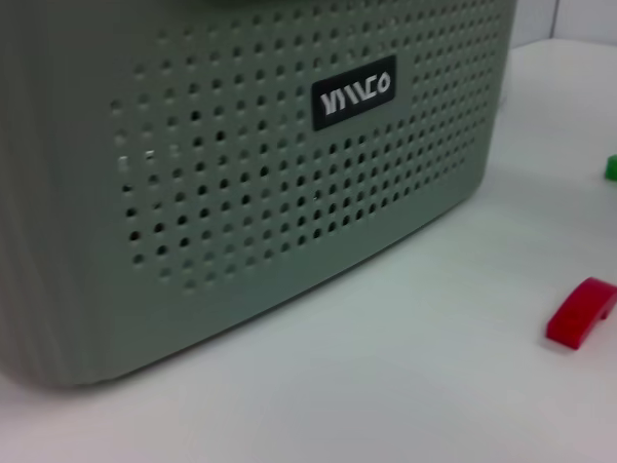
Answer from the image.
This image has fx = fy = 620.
> How far away does pixel x=500, y=444 sit from the point where this was shot? Reply in plain English.
Depth: 24.1 cm.
> Give a pixel on a black label, and its distance along the optical axis in cm.
x=353, y=93, 29.1 cm
